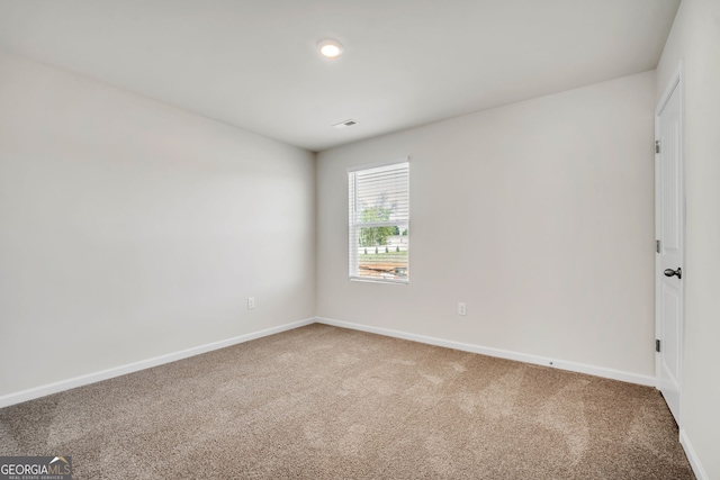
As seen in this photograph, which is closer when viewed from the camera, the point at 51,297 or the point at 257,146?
the point at 51,297

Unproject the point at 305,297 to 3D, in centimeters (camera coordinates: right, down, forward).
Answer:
(-76, 80, 470)

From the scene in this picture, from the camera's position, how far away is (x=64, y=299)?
2590mm

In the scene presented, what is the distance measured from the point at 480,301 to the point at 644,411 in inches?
57.1

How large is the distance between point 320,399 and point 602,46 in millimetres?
3127

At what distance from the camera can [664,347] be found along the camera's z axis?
94.4 inches

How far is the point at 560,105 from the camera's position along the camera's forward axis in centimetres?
297

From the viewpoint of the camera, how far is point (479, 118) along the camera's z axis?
3.40 meters

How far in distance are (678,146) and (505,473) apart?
211cm

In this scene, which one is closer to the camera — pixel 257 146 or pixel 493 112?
pixel 493 112

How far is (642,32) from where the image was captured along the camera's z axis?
2.15m

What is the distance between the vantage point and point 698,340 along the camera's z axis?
1.61m

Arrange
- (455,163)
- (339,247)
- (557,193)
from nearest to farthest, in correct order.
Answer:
(557,193)
(455,163)
(339,247)

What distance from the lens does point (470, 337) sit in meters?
3.47

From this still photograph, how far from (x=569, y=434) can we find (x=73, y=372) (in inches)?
138

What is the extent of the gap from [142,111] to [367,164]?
2406 mm

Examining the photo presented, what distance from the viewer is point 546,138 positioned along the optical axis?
3.04m

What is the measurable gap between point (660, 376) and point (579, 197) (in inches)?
56.9

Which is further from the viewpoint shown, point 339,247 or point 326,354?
point 339,247

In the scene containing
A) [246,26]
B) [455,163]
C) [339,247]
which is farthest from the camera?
[339,247]

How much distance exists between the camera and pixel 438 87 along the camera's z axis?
288 cm

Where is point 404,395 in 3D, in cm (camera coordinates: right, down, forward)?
(32, 113, 247)

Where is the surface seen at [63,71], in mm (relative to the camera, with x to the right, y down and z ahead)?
(-2271, -1293, 2594)
